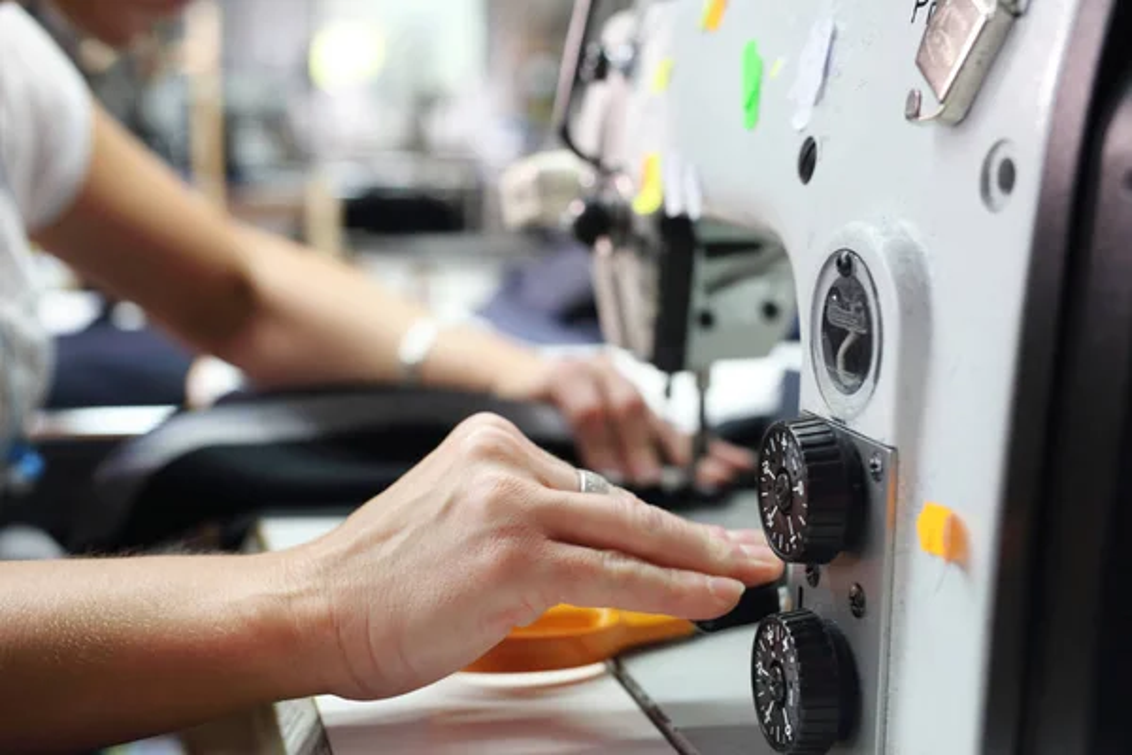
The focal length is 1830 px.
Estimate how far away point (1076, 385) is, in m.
0.503
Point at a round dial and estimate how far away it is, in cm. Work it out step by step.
Location: (806, 491)
Edge pixels: (800, 421), (814, 563)
Span in pixels = sqrt((814 - 800)^2 + (563 - 421)^2) = 143 px
True span ≈ 4.6 cm
Depth = focal length * true span / span in pixels = 1830 * 4.6 / 143 = 58.9 cm
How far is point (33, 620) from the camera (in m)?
0.640
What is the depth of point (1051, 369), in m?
0.507
